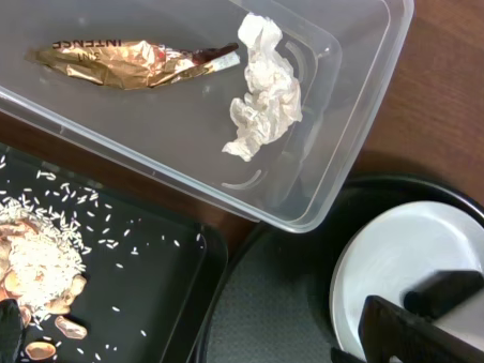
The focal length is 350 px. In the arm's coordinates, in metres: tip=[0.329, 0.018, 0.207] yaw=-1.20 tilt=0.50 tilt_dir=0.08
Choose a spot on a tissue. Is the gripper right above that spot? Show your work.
Tissue: at (263, 112)
Spot straight below the gripper: (155, 235)
Gap right in the image ~ 0.084 m
Gap up in the image ~ 0.103 m
Image right, in the arm's axes = (cos(yaw), sin(yaw)) = (cos(-1.20), sin(-1.20)) = (0.362, -0.932)
Image up, in the arm's axes = (-sin(yaw), cos(yaw)) = (0.932, 0.362)
Move = gap right * image right + gap up * image up = 0.084 * (0.362, -0.932) + 0.103 * (0.932, 0.362) = (0.126, -0.041) m
New position = tip + move = (0.329, 0.018) + (0.126, -0.041) = (0.455, -0.023) m
Length of the move = sqrt(0.126**2 + (-0.041)**2) = 0.133 m
Lined up (within 0.02 m)? 0.133 >= 0.02, so no
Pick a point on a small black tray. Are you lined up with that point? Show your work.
Small black tray: at (164, 285)
Spot straight below the gripper: (155, 235)
Gap right in the image ~ 0.009 m
Gap up in the image ~ -0.045 m
Image right, in the arm's axes = (cos(yaw), sin(yaw)) = (cos(-1.20), sin(-1.20)) = (0.362, -0.932)
Image up, in the arm's axes = (-sin(yaw), cos(yaw)) = (0.932, 0.362)
Move = gap right * image right + gap up * image up = 0.009 * (0.362, -0.932) + (-0.045) * (0.932, 0.362) = (-0.039, -0.025) m
New position = tip + move = (0.329, 0.018) + (-0.039, -0.025) = (0.290, -0.007) m
Length of the move = sqrt((-0.039)**2 + (-0.025)**2) = 0.046 m
Lined up (within 0.02 m)? 0.046 >= 0.02, so no
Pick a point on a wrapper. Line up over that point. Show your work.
Wrapper: at (123, 64)
Spot straight below the gripper: (155, 235)
Gap right in the image ~ -0.028 m
Gap up in the image ~ 0.140 m
Image right, in the arm's axes = (cos(yaw), sin(yaw)) = (cos(-1.20), sin(-1.20)) = (0.362, -0.932)
Image up, in the arm's axes = (-sin(yaw), cos(yaw)) = (0.932, 0.362)
Move = gap right * image right + gap up * image up = -0.028 * (0.362, -0.932) + 0.140 * (0.932, 0.362) = (0.120, 0.077) m
New position = tip + move = (0.329, 0.018) + (0.120, 0.077) = (0.449, 0.095) m
Length of the move = sqrt(0.120**2 + 0.077**2) = 0.143 m
Lined up to begin with (within 0.02 m)? 0.143 >= 0.02, so no
